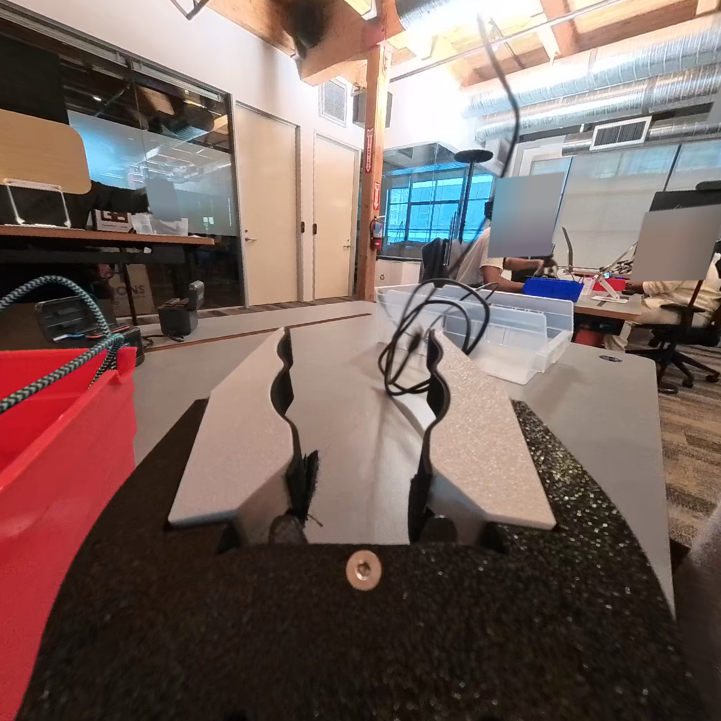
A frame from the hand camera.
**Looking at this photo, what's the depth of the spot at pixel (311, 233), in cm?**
about 471.1 centimeters

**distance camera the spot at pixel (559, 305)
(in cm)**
about 54.3 centimeters

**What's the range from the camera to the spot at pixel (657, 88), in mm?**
about 3560 millimeters

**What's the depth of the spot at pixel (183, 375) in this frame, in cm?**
about 38.8 centimeters

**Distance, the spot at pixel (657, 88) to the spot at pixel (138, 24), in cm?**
about 556.0 centimeters

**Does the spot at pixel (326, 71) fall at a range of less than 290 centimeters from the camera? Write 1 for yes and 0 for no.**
0

